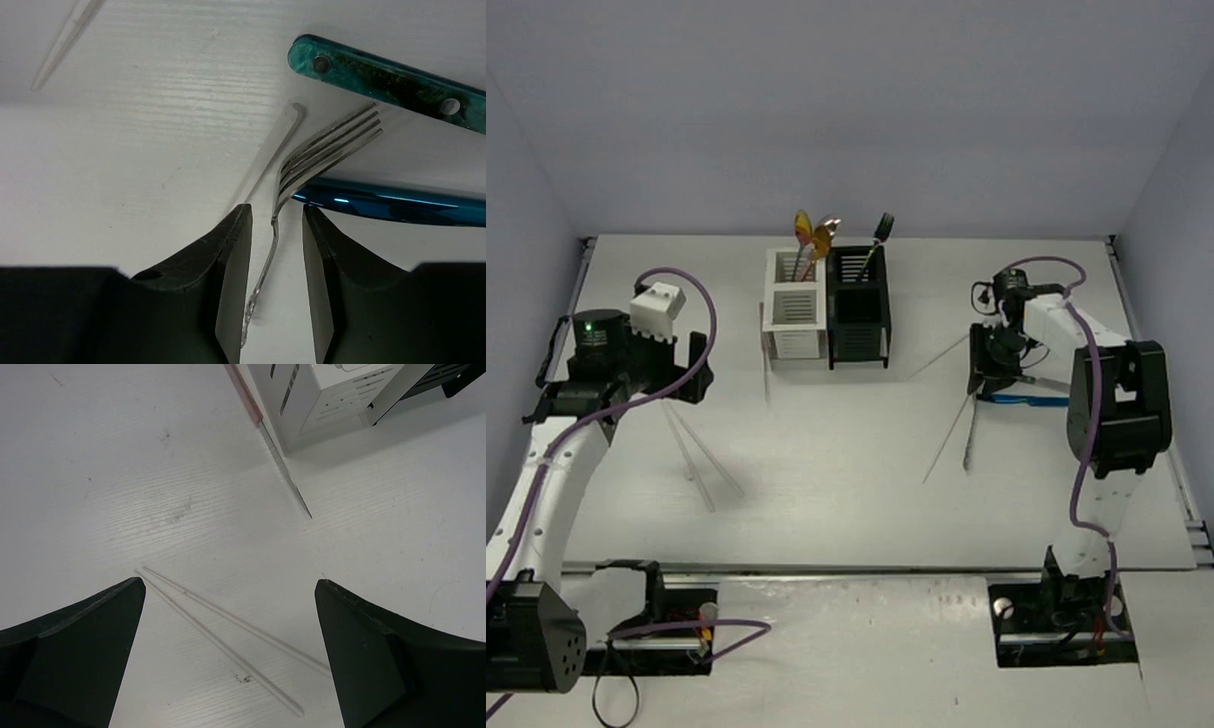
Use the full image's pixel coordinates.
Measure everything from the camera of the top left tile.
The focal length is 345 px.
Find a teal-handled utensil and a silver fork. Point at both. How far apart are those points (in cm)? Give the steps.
Teal-handled utensil: pixel (418, 100), depth ≈ 11.8 cm
Silver fork: pixel (335, 144), depth ≈ 14.0 cm
Difference in the image plane ≈ 2.8 cm
Depth difference = 14.0 − 11.8 = 2.2 cm
Total distance = √(difference in the image plane² + depth difference²) = √(2.8² + 2.2²) = 3.6 cm
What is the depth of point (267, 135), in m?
0.15
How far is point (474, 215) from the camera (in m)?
0.15
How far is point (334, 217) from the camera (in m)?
0.17
